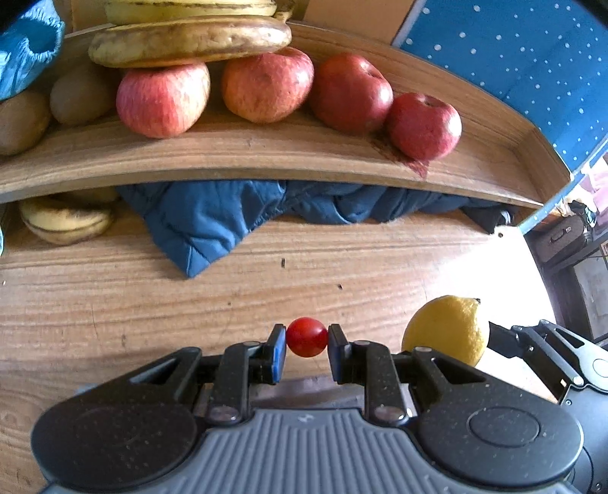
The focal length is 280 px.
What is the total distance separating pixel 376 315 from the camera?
0.224 meters

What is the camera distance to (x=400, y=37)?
0.628 ft

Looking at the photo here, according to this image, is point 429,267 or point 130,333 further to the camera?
point 429,267

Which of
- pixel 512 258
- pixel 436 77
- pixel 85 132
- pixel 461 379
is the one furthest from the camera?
pixel 512 258

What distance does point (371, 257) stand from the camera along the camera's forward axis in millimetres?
248

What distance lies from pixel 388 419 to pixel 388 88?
0.215m

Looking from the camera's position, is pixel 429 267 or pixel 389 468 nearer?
pixel 389 468

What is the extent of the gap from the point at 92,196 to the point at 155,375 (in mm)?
179

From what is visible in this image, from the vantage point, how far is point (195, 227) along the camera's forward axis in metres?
0.186

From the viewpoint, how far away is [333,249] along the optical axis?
24.0 cm

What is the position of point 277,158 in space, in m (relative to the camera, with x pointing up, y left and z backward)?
(0.071, 0.020, -0.180)

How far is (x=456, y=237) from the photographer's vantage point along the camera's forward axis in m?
0.298

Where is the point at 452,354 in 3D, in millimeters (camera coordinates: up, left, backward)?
(-51, -82, -137)

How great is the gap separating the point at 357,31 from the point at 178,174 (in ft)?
0.640

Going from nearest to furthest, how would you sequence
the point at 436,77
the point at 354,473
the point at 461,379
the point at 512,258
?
the point at 354,473
the point at 461,379
the point at 436,77
the point at 512,258

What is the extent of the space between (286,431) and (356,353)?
0.058m

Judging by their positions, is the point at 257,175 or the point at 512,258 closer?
the point at 257,175

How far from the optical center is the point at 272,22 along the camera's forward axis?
0.401 ft

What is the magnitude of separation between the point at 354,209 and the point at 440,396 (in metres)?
0.199

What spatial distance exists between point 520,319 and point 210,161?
1.234ft

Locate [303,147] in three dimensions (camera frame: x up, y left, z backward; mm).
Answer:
(84, 2, -191)

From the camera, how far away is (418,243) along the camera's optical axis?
273mm

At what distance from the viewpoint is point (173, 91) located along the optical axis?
0.410 feet
